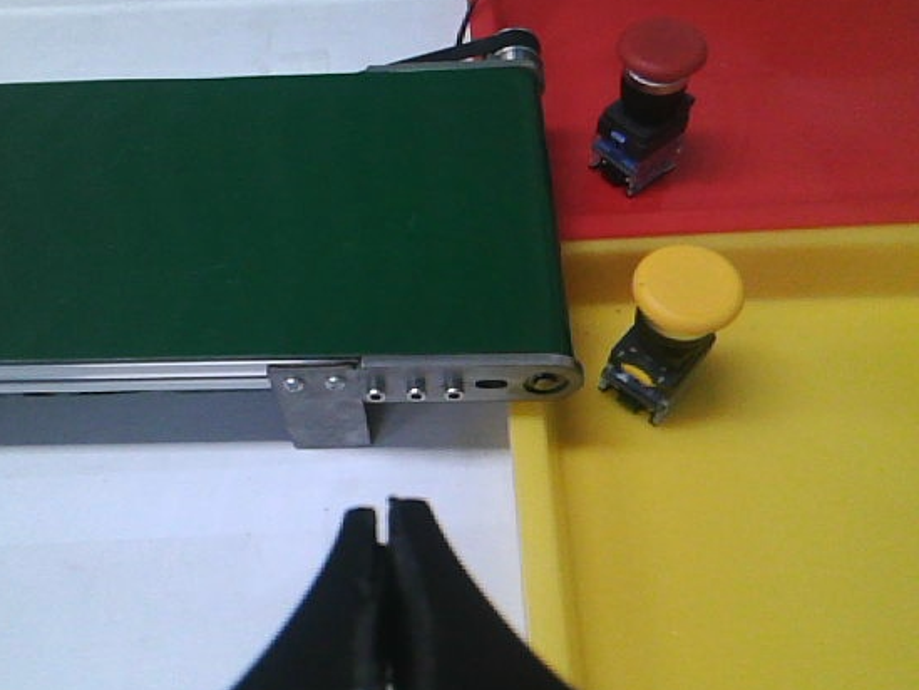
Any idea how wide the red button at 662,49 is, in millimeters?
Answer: Roughly 37 millimeters.
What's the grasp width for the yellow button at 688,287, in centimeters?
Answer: Something like 3.7 centimeters.
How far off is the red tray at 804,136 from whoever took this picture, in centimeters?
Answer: Roughly 43.3 centimeters.
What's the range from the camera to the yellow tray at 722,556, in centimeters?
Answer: 32.0 centimeters.
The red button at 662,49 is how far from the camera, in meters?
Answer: About 0.361 meters from the camera.
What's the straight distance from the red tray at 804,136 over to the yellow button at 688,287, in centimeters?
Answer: That's roughly 19.8 centimeters.
